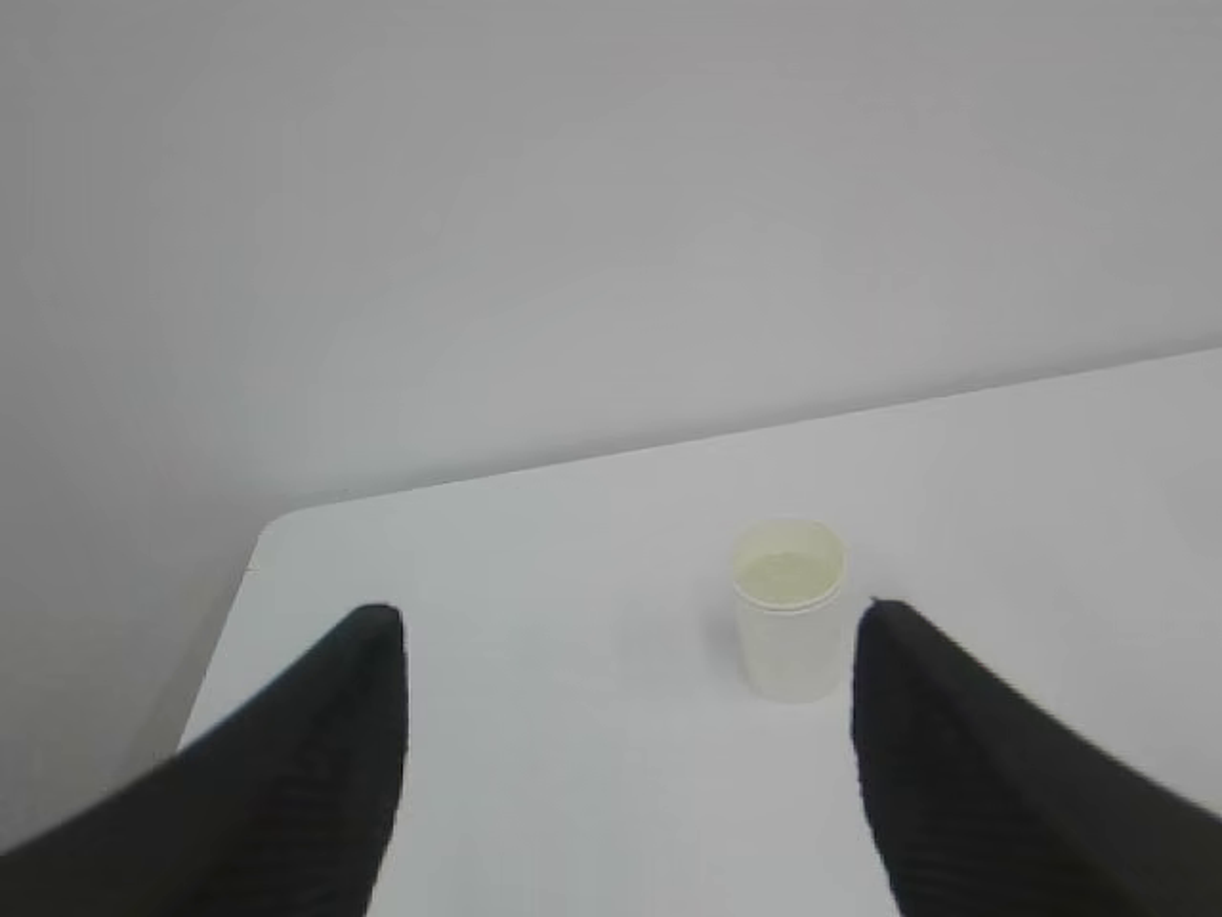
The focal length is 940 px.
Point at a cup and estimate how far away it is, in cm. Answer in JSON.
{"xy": [791, 562], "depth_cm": 54.8}
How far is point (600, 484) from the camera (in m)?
0.74
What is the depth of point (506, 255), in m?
0.68
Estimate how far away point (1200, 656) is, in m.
0.52
